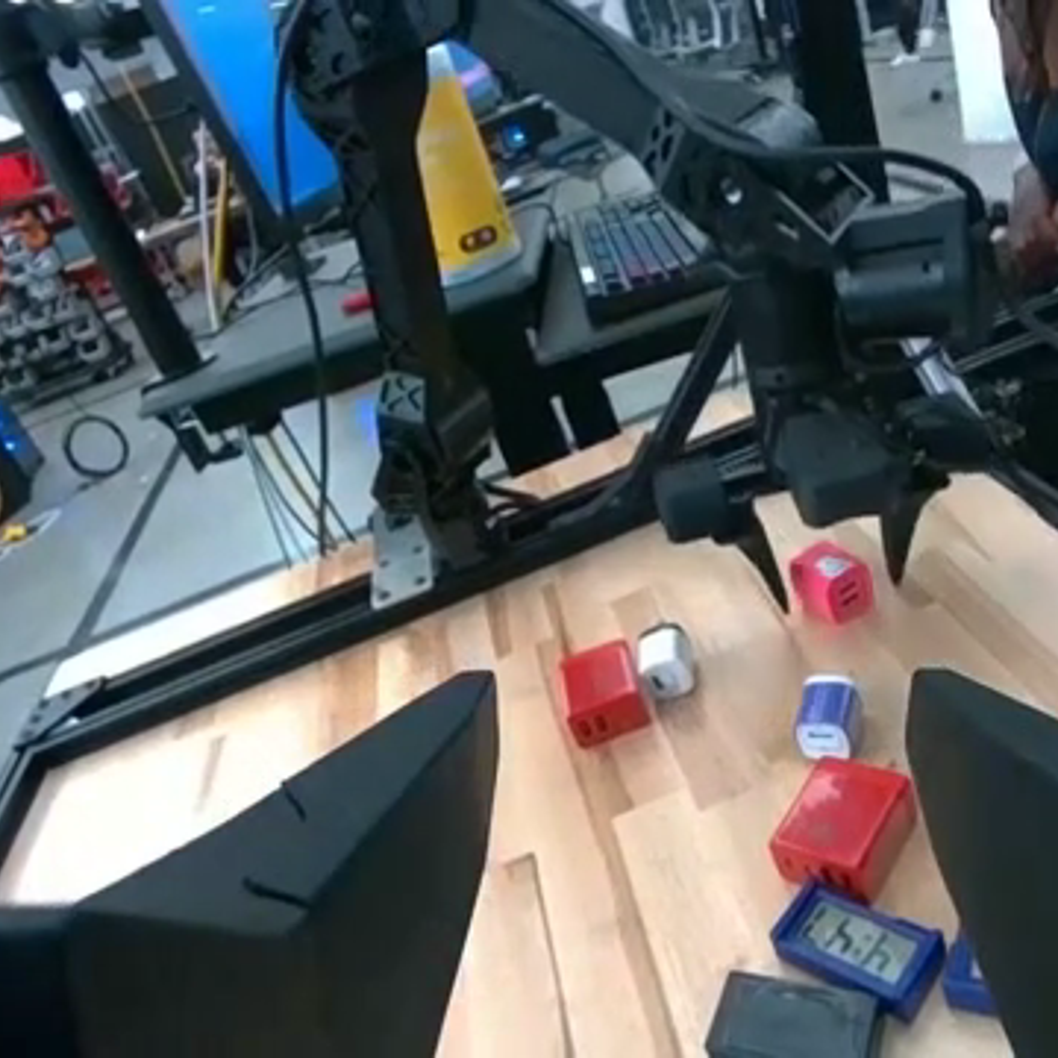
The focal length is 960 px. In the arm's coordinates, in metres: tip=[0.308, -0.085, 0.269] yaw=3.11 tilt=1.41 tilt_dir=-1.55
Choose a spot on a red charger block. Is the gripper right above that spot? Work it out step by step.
Red charger block: pixel (839, 839)
Spot straight below the gripper: below the image
Offset right in the image ≈ 0.002 m
Offset up in the image ≈ 0.207 m
Image right, in the arm's axes = (cos(yaw), sin(yaw)) = (cos(3.11), sin(3.11)) = (-1.000, 0.032)
Image up, in the arm's axes = (-sin(yaw), cos(yaw)) = (-0.032, -1.000)
Move = offset right · image right + offset up · image up = 0.002 · (-1.000, 0.032) + 0.207 · (-0.032, -1.000) = (-0.009, -0.207) m
Target = tip + move = (0.308, -0.085) + (-0.009, -0.207) = (0.299, -0.292) m
Distance to move = √((-0.009)² + (-0.207)²) = 0.207 m
Lined up (within 0.02 m)? 0.207 ≥ 0.02, so no
